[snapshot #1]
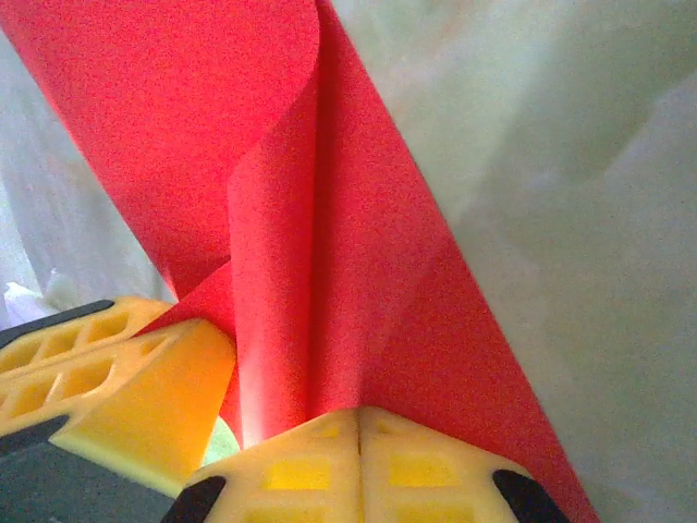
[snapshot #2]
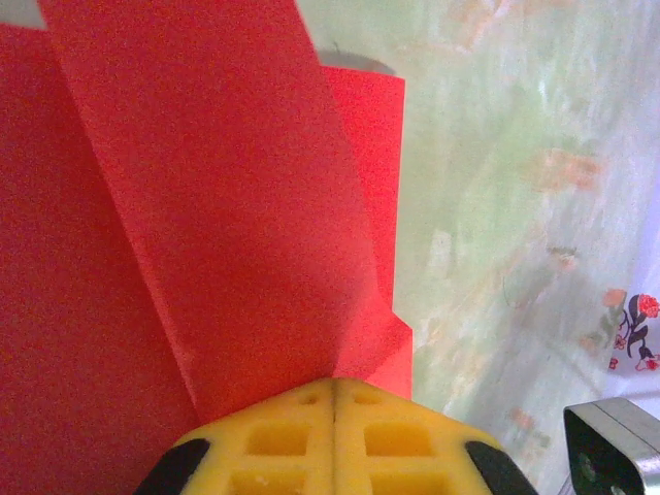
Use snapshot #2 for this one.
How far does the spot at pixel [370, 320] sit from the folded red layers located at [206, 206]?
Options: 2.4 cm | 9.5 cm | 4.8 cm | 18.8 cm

4.8 cm

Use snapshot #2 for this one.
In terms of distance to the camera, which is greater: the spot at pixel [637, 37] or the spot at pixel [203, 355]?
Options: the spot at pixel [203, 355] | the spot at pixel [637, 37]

the spot at pixel [637, 37]

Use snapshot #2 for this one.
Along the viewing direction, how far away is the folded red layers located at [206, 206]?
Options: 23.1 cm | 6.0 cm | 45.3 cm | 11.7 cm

6.0 cm

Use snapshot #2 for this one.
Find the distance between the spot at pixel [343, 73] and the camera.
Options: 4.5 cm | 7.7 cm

7.7 cm

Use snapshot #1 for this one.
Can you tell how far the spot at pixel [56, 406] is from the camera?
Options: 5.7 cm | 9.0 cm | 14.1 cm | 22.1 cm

9.0 cm

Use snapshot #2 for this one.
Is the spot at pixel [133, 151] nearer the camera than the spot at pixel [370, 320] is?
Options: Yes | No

Yes

